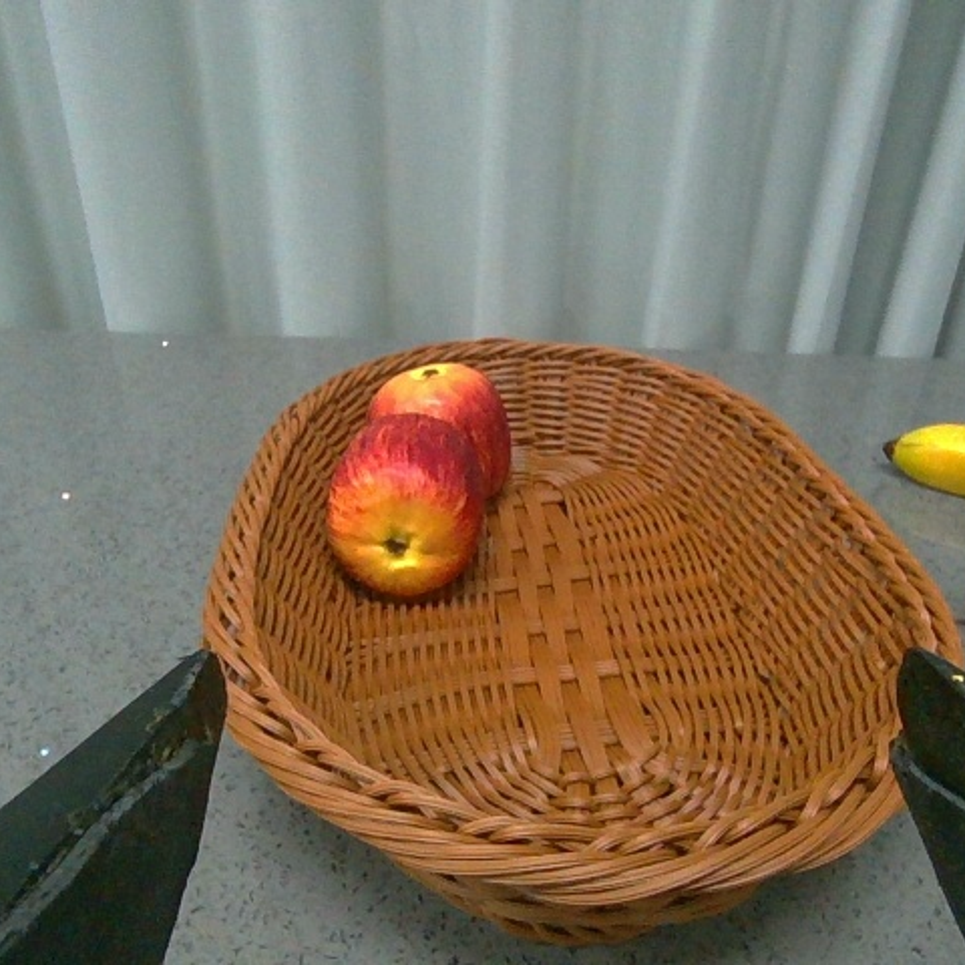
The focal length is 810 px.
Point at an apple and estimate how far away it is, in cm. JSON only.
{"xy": [407, 487], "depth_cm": 31.0}
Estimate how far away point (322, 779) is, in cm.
18.7
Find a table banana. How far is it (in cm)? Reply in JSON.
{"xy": [951, 457], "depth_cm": 44.6}
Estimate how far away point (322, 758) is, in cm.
19.2
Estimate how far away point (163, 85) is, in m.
0.601
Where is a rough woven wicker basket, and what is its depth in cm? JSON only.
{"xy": [634, 724], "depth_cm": 27.9}
